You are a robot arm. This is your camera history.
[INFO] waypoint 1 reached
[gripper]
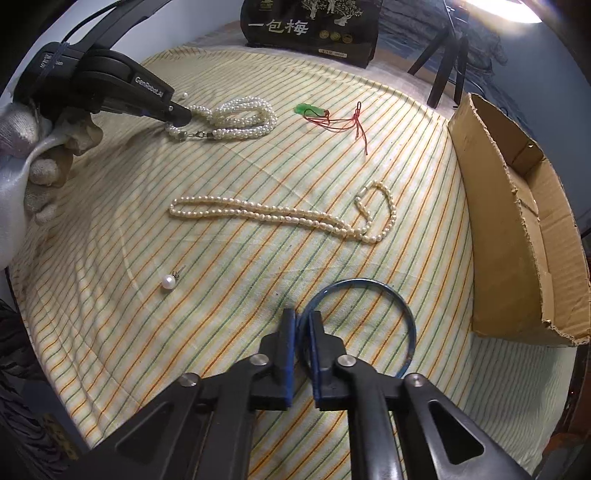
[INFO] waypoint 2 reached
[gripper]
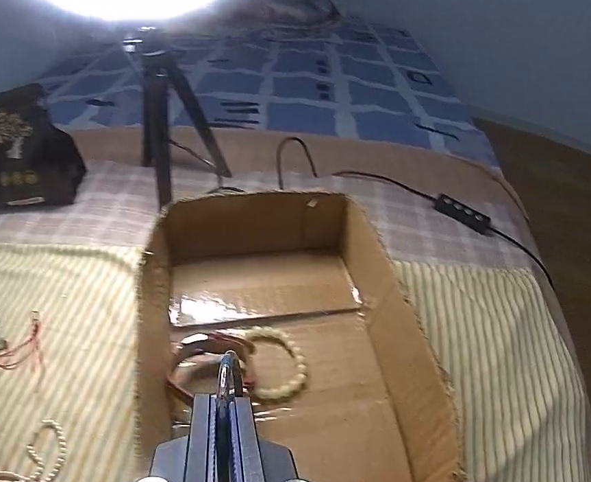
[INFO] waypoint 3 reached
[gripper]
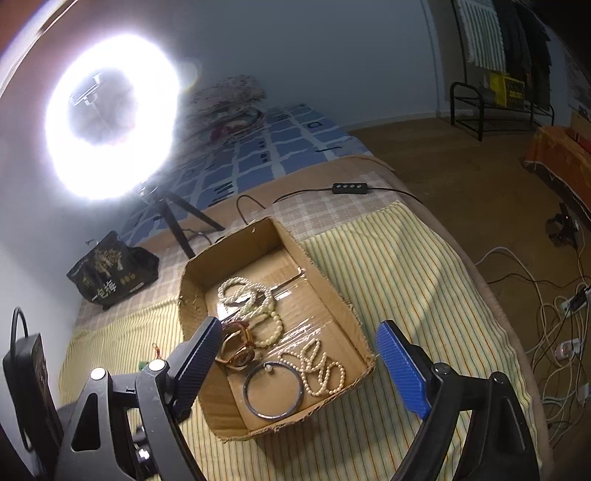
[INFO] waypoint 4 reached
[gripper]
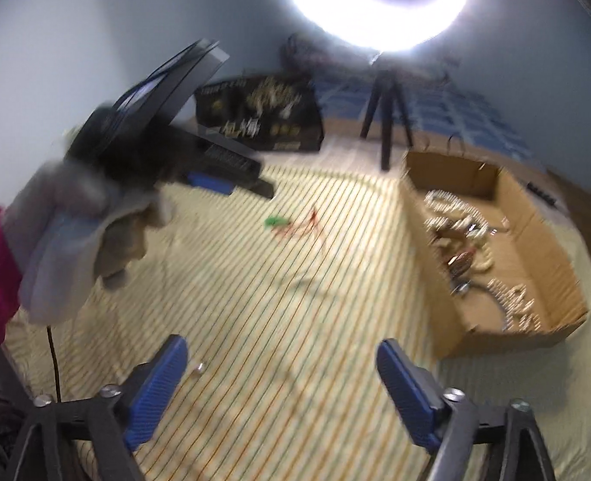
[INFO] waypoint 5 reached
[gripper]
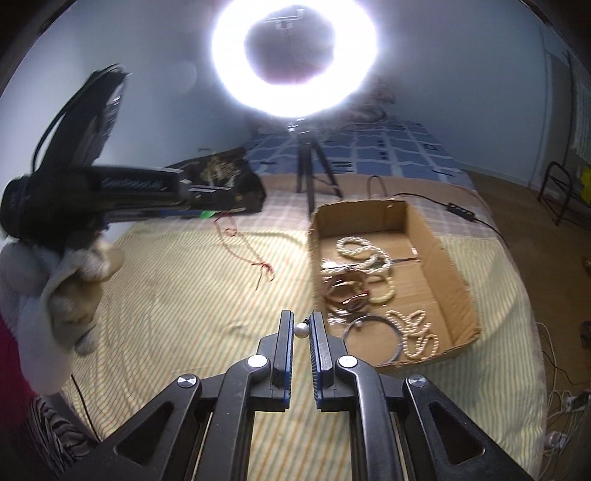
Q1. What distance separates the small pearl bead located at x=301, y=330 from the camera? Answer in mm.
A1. 128

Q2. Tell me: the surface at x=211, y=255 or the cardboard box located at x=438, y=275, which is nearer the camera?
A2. cardboard box located at x=438, y=275

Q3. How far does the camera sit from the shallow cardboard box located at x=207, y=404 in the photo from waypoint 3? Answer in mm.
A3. 185

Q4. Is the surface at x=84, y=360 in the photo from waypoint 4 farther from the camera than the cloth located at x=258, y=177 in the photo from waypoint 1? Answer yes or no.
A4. Yes.

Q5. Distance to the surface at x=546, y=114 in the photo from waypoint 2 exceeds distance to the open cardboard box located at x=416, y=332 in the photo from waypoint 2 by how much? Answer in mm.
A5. 1331

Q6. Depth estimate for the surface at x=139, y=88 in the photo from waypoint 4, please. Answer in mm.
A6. 119

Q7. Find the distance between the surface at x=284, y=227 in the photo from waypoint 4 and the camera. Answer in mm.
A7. 317

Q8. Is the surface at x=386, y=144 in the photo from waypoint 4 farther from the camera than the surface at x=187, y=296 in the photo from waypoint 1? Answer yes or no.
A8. Yes.

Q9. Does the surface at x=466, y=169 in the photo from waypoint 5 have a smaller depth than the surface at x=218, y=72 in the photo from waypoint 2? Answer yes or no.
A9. No.

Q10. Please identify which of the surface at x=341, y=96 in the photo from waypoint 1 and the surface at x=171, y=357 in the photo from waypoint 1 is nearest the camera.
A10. surface at x=171, y=357 in the photo from waypoint 1

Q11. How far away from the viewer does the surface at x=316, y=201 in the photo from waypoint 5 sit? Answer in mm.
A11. 500

